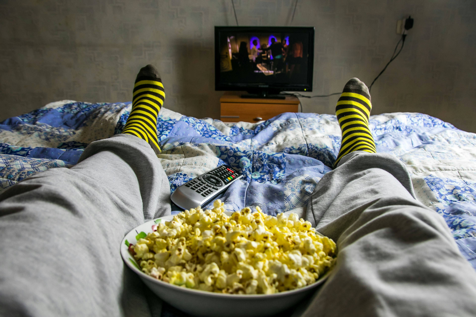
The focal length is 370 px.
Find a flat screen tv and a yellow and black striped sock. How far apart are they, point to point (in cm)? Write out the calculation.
Flat screen tv: pixel (264, 59), depth ≈ 192.3 cm
Yellow and black striped sock: pixel (354, 119), depth ≈ 106.5 cm
Difference across the image ≈ 44.5 cm
Depth difference = 192.3 − 106.5 = 85.8 cm
Straight-line distance = √(difference across the image² + depth difference²) = √(44.5² + 85.8²) = 96.7 cm
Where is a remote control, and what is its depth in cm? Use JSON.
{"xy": [204, 187], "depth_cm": 74.8}
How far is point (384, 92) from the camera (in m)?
2.104
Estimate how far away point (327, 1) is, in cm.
199.3
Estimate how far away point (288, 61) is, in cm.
192.2
